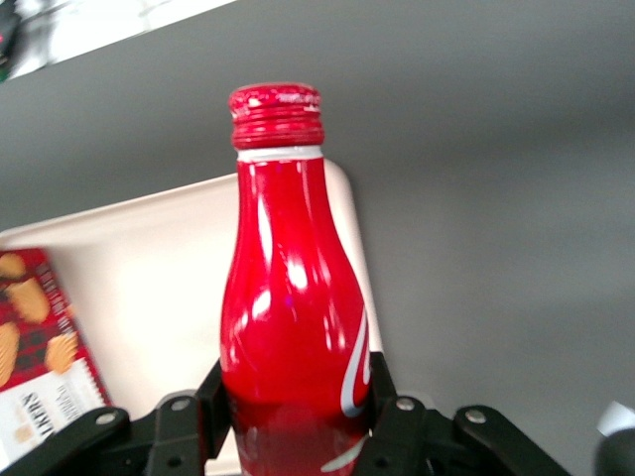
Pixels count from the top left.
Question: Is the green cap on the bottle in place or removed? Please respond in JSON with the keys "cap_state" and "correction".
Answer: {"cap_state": "in place", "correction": "The cap on the bottle is red, not green."}

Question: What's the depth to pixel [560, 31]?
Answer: 30.6 centimetres

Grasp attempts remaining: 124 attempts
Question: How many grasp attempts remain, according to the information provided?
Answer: 124 attempts

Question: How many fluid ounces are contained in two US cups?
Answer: Two US cups contain 16 US fluid ounces.

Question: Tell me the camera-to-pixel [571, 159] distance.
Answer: 30.6 centimetres

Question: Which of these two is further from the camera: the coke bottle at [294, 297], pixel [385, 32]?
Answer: Pixel [385, 32]

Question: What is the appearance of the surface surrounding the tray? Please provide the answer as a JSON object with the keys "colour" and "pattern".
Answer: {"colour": "grey", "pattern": "plain"}

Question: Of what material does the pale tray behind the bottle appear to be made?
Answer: Apparently plastic

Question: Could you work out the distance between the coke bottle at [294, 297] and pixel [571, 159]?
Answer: 30.2 centimetres

